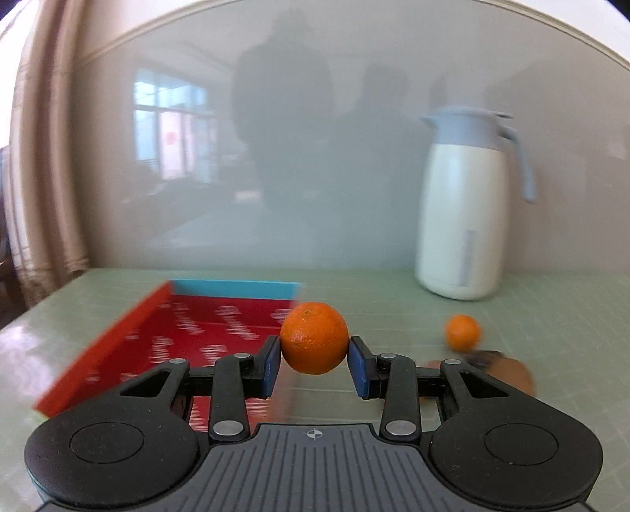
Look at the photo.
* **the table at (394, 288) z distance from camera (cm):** 41.4
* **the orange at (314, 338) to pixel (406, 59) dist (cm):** 46.4
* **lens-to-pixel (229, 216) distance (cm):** 49.9
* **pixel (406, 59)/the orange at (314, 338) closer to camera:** orange at (314, 338)
